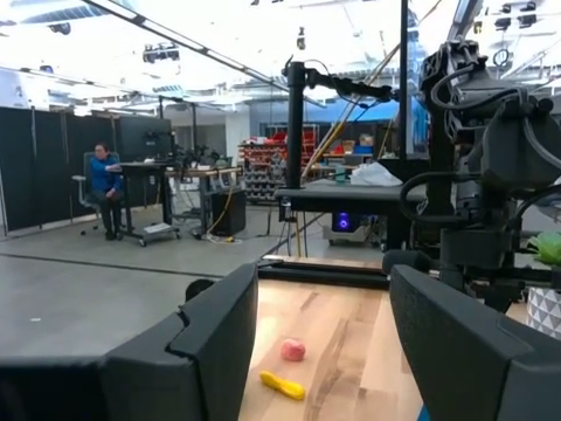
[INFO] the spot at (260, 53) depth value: 507.9 centimeters.
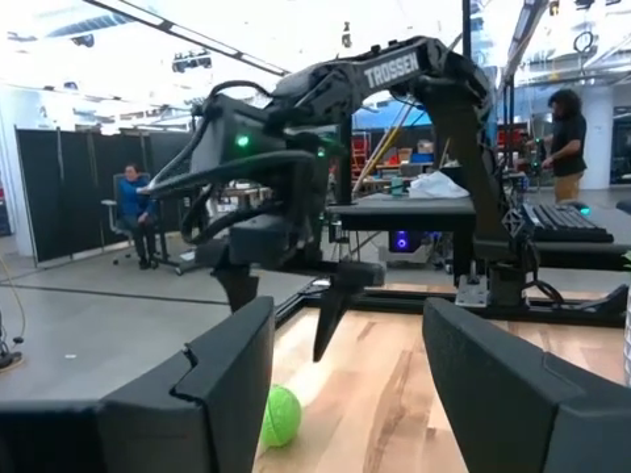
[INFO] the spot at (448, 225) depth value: 101.0 centimeters.
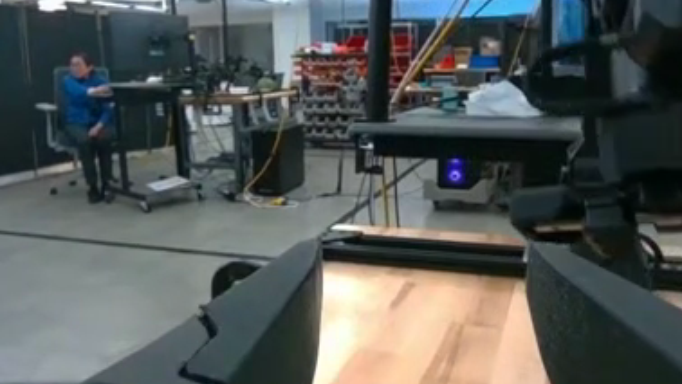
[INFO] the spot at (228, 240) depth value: 344.6 centimeters.
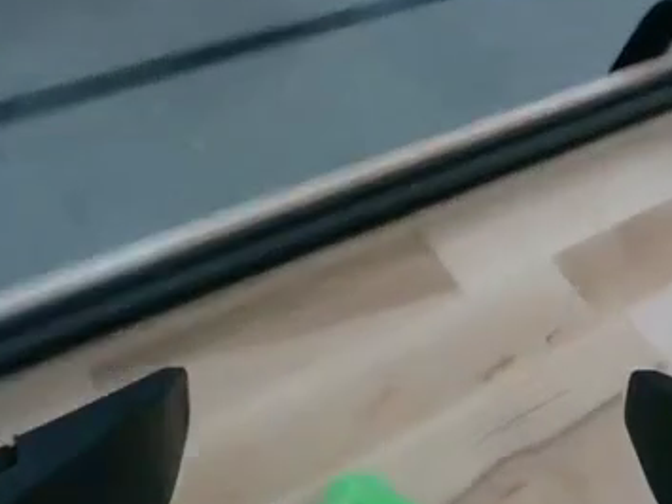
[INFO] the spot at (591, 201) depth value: 35.3 centimeters.
